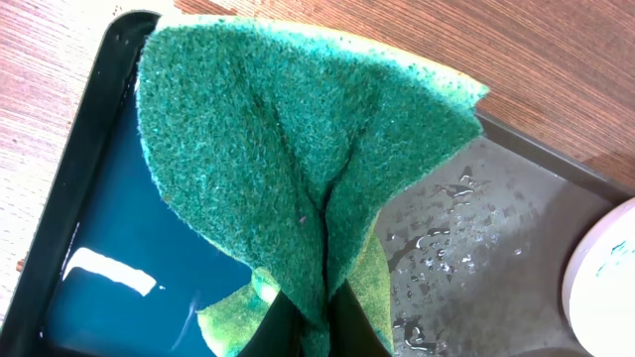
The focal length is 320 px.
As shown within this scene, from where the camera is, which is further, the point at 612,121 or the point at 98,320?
the point at 612,121

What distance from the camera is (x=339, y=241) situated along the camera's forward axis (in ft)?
0.267

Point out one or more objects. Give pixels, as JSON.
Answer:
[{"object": "sponge", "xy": [288, 149]}]

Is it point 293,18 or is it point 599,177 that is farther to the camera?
point 599,177

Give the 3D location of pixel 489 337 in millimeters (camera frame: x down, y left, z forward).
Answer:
(152, -165, 307)

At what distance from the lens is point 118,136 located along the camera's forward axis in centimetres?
23.6

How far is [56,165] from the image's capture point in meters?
0.236

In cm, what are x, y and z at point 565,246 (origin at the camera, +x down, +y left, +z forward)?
(6.3, -23.3, 30.1)

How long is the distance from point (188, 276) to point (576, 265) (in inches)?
13.43

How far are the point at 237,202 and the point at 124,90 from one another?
0.211 m

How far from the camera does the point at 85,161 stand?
0.223 meters

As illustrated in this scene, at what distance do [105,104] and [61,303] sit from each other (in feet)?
0.527

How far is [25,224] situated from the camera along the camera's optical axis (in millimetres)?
240

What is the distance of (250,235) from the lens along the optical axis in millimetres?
73

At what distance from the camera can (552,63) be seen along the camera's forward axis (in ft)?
0.900

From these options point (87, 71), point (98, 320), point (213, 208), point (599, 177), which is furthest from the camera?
point (599, 177)

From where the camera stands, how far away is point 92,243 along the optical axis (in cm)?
24.5

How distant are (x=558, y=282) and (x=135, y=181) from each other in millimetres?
387
